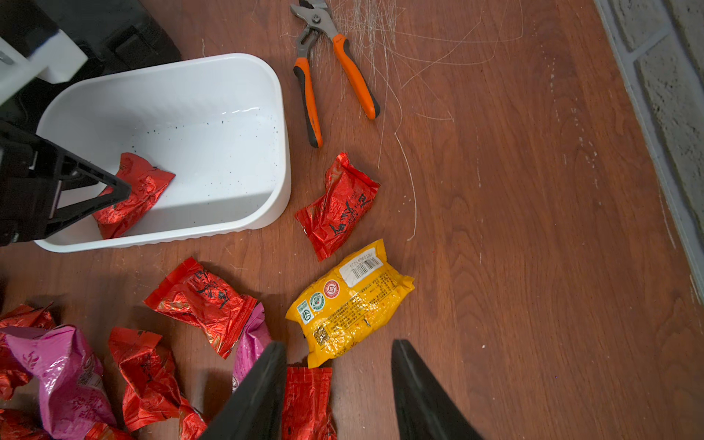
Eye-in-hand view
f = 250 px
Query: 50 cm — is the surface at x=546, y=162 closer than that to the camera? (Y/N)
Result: Y.
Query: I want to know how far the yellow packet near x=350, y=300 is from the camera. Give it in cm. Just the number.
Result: 22.2
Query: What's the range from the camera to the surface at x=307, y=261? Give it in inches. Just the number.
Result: 10.2
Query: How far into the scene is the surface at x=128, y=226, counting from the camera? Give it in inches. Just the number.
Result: 10.7
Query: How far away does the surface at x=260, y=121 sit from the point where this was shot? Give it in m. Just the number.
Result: 0.296
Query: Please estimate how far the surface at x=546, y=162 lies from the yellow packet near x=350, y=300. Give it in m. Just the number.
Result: 0.251
